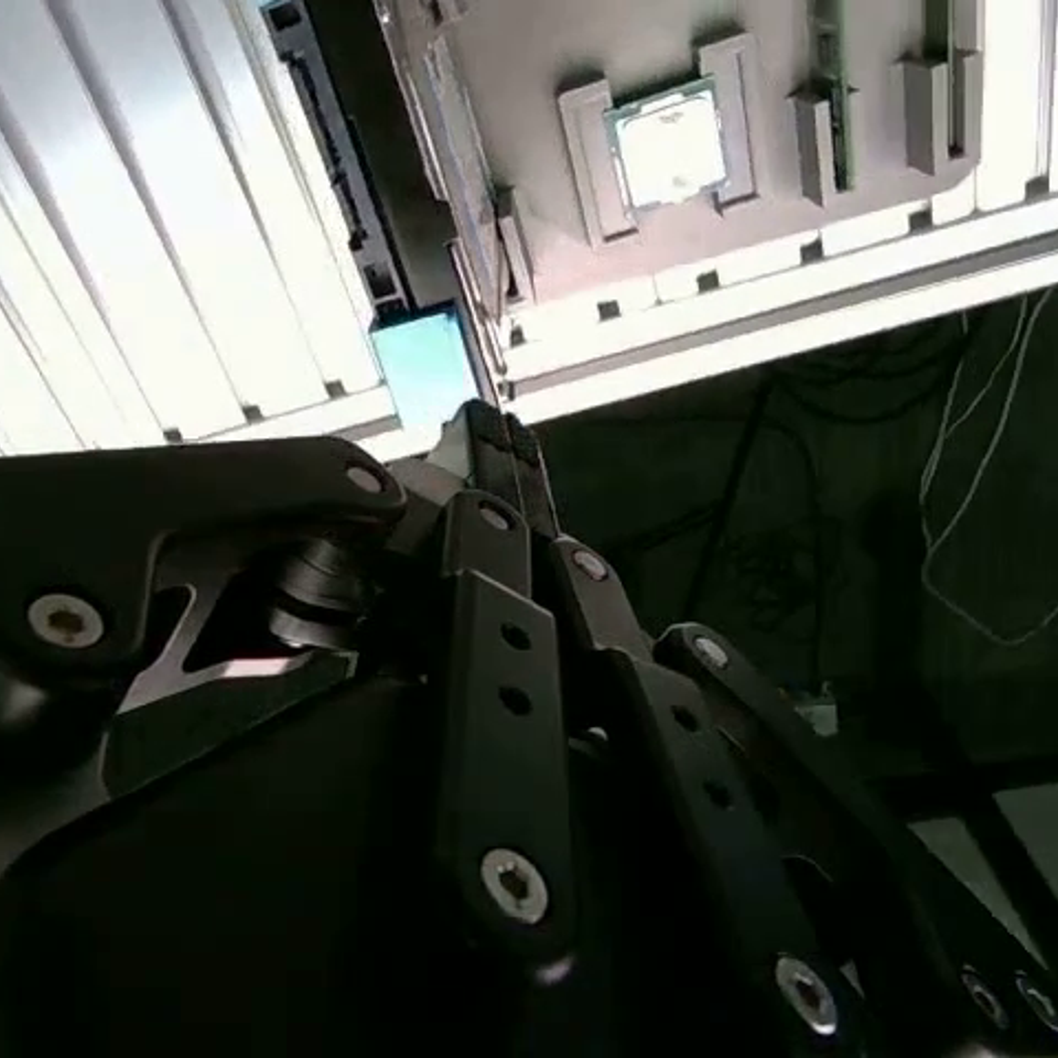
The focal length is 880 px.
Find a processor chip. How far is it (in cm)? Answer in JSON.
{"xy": [664, 137], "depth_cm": 29.9}
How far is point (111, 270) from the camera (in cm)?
35.8
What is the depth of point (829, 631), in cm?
148.3
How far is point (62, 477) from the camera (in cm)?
8.7
